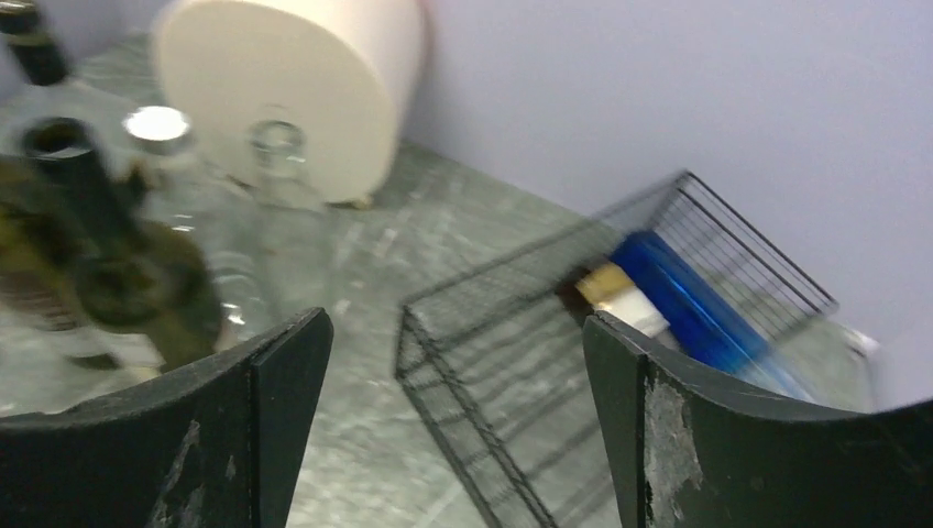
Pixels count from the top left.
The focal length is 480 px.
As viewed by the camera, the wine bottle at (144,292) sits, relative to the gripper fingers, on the left.
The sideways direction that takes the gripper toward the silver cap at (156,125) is left.
